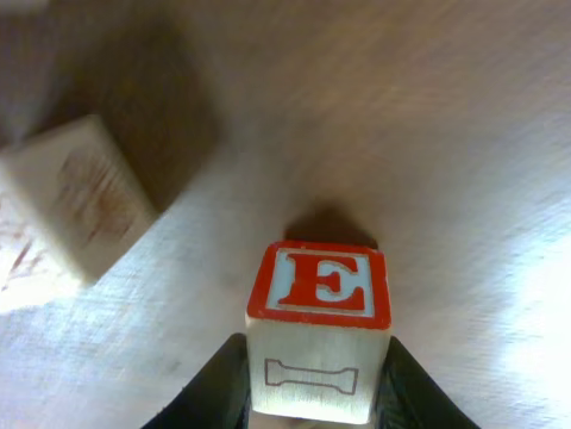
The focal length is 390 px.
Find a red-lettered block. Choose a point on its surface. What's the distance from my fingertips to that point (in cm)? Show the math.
Where the fingertips would meet: at (310, 355), depth ≈ 9.5 cm
Red-lettered block: at (319, 319), depth ≈ 7.7 cm
Forward = object depth - fingertip depth = 7.7 - 9.5 = -1.8 cm
Right of the fingertips ≈ 0.2 cm
Down from the fingertips ≈ -1.4 cm
Straight-line distance = sqrt(forward^2 + right^2 + down^2) = sqrt((-1.8)^2 + 0.2^2 + (-1.4)^2) = 2.3 cm
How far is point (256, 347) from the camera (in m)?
0.080
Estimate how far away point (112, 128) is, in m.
0.098
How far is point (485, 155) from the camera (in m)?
0.088
